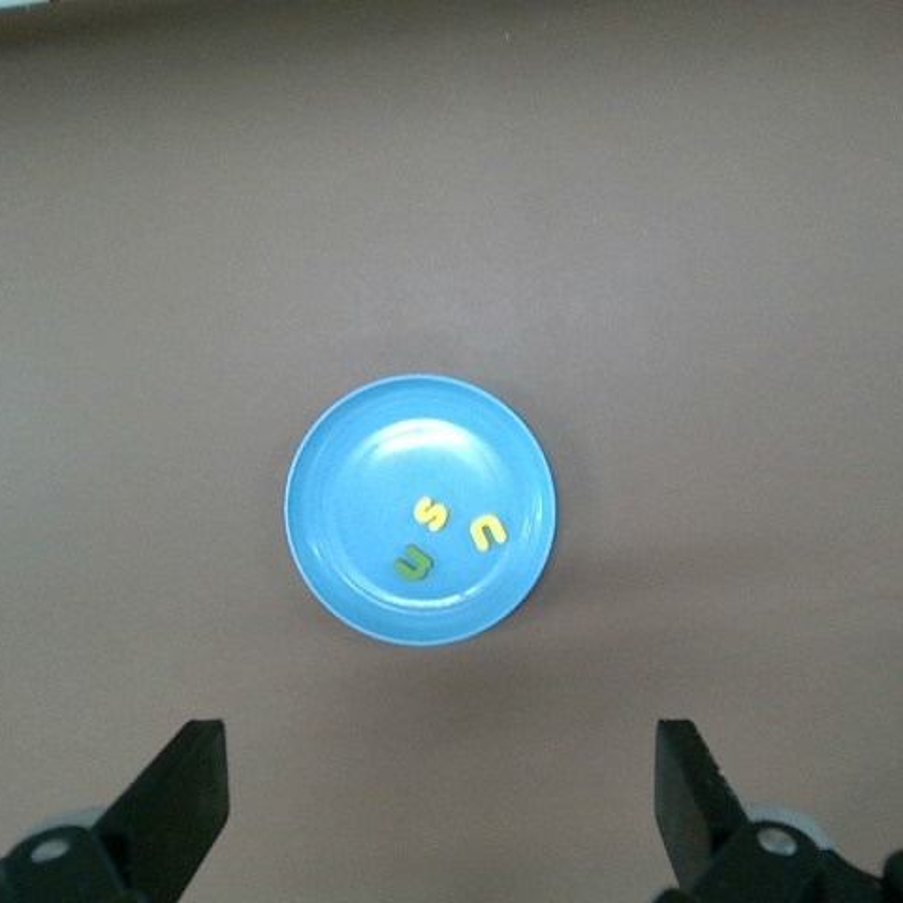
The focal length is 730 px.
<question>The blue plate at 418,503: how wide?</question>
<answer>Best guess: 20 cm.</answer>
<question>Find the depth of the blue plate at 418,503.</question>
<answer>Somewhere near 55 cm.</answer>
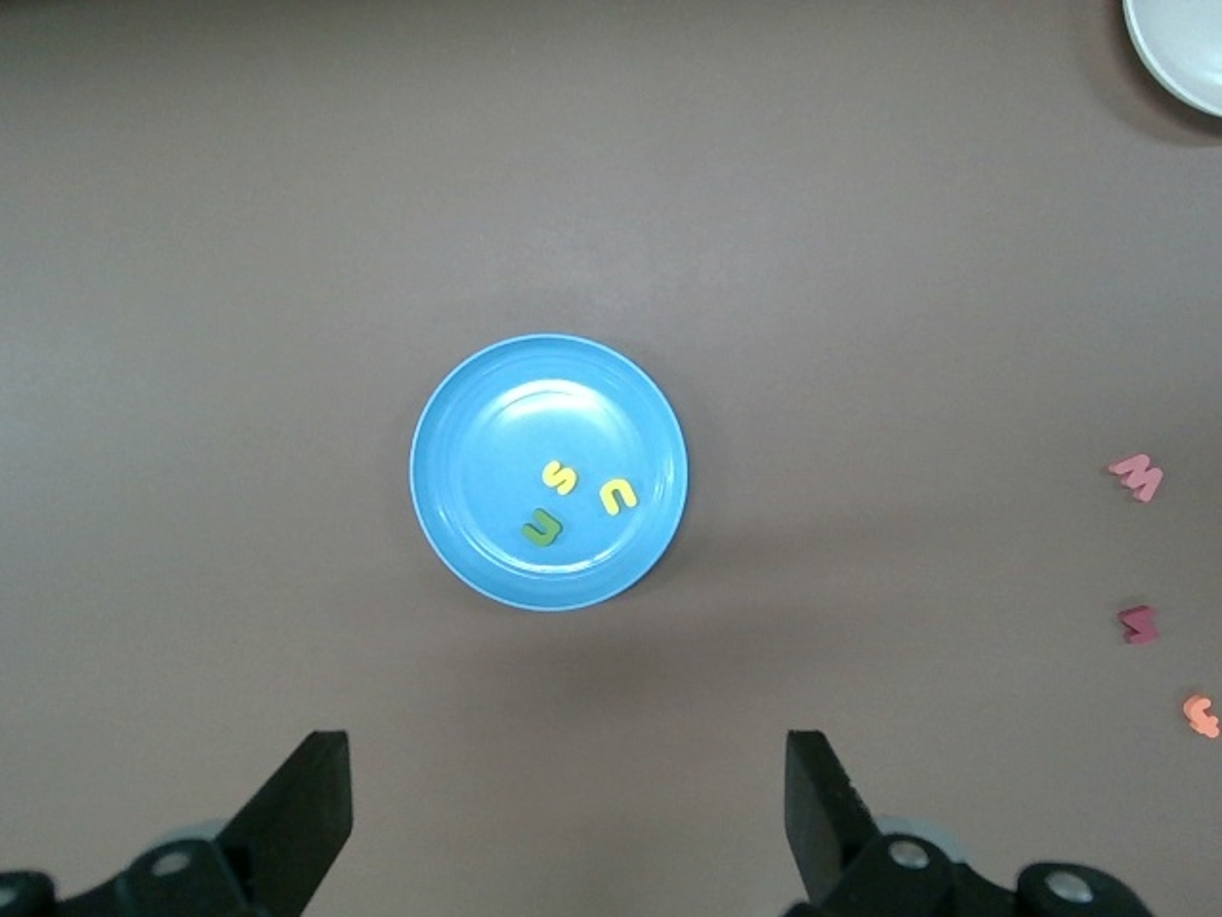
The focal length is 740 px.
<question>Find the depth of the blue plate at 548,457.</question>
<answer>Somewhere near 54 cm.</answer>
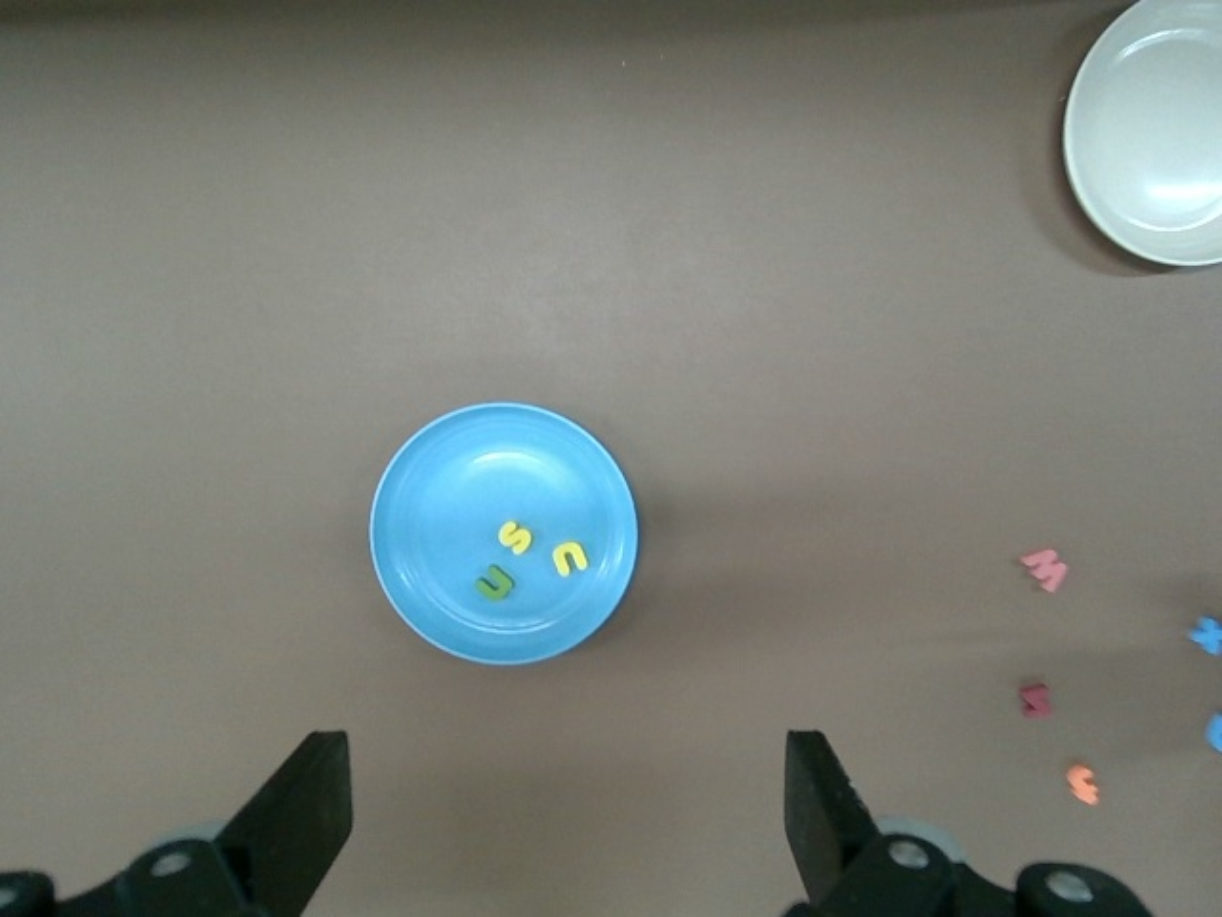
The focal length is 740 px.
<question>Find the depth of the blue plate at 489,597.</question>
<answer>Somewhere near 57 cm.</answer>
